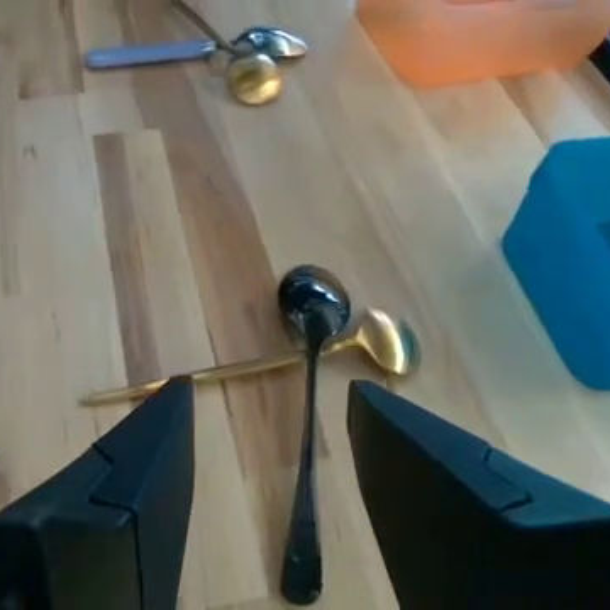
* **wrist-cam TCP alignment to the orange bin @ (448, 41) (cm):** right 14; up 10
* **the dark spoon @ (312, 295) left-right relation to gripper:** right
* **tool tip to the gold spoon @ (380, 336) (cm):** 19
* **fingers to the orange bin @ (448, 41) forward along the gripper's axis (cm):** 33
